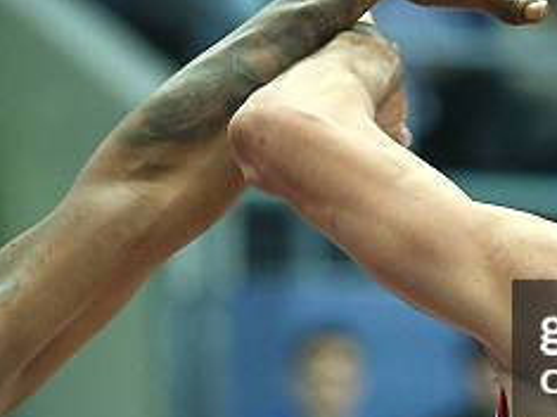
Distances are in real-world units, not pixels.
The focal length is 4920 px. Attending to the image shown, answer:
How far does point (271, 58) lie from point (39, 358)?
2.23 ft

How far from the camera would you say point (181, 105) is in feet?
27.5

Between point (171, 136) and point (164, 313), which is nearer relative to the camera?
point (171, 136)

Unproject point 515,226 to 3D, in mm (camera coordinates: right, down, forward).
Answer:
(325, 24, 6751)

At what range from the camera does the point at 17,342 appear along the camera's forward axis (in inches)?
323

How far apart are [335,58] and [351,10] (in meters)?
0.27

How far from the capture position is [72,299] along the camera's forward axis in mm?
8251

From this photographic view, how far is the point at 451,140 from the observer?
19193mm

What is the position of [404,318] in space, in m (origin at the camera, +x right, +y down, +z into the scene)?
(0.45, 0.40, 17.70)

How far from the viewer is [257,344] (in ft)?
56.2

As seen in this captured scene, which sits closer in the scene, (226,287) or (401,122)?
(401,122)

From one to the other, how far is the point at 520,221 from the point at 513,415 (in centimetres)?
27

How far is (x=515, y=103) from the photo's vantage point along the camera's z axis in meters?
19.3

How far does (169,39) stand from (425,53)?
4.10 ft

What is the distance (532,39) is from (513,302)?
12900mm

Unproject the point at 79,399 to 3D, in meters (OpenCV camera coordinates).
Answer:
(-0.72, 0.69, 17.77)

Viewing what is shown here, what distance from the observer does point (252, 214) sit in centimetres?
1777

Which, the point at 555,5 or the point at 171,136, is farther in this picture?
the point at 555,5

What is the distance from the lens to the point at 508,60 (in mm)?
19059

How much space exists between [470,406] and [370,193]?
1024cm

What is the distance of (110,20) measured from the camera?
1952cm
